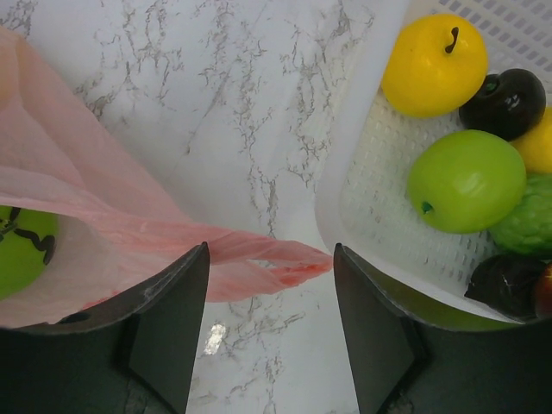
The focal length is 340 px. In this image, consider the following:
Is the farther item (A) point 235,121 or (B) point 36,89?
(A) point 235,121

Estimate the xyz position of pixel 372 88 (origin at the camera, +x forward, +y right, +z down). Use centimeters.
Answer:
(19.3, 5.6, -6.8)

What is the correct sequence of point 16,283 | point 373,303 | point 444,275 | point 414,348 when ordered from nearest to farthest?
point 414,348, point 373,303, point 16,283, point 444,275

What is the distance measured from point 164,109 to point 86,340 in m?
0.240

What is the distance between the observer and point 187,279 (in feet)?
0.375

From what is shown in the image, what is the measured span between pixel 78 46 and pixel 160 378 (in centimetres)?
26.7

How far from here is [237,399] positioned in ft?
0.814

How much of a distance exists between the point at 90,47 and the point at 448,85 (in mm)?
277

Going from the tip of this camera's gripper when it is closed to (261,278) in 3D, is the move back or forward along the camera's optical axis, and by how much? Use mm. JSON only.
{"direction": "forward", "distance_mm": 52}

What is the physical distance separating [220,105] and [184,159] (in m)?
0.055

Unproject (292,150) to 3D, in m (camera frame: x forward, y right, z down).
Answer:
(0.288, 0.016, -0.049)

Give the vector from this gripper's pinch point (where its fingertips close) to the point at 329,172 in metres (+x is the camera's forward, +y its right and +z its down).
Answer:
(0.030, 0.031, -0.040)

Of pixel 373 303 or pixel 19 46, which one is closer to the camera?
pixel 373 303

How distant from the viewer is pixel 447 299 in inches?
7.29

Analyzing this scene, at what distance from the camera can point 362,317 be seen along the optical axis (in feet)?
0.342

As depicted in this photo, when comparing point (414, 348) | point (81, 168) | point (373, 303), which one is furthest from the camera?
point (81, 168)

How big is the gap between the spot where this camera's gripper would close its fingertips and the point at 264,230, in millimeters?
123

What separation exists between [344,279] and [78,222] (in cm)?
18.7

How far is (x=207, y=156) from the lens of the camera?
0.883 feet

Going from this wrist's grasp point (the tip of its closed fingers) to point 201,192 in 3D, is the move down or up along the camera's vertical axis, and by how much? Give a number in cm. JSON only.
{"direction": "up", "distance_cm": 3.2}

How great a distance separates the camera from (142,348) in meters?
0.077

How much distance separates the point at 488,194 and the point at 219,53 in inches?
9.30

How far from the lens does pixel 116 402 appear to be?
0.068 m

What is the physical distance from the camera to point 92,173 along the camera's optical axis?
8.46 inches

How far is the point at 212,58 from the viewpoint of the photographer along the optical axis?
28.2cm

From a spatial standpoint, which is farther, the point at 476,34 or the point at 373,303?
the point at 476,34

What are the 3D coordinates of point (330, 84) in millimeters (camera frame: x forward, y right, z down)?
(307, 51, -112)
